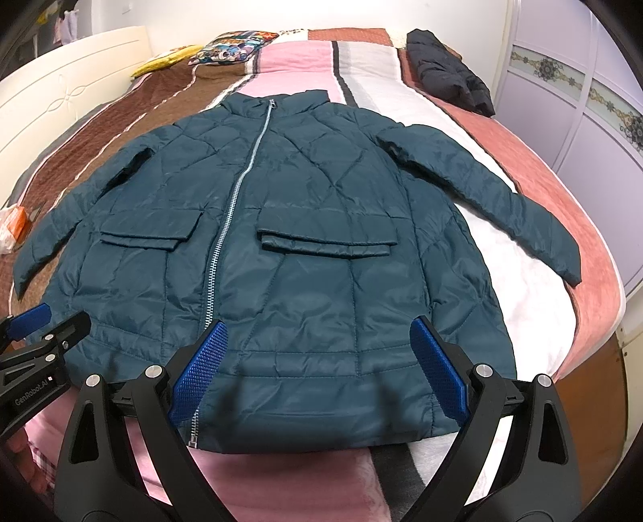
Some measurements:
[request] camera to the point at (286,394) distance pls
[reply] roughly 13.1 cm
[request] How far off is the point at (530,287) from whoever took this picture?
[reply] roughly 19.3 cm
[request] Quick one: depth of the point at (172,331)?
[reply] roughly 16.0 cm
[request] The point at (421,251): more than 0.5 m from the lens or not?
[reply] nope
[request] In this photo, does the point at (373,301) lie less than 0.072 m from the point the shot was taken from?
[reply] nope
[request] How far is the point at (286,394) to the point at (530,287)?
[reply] roughly 25.8 cm
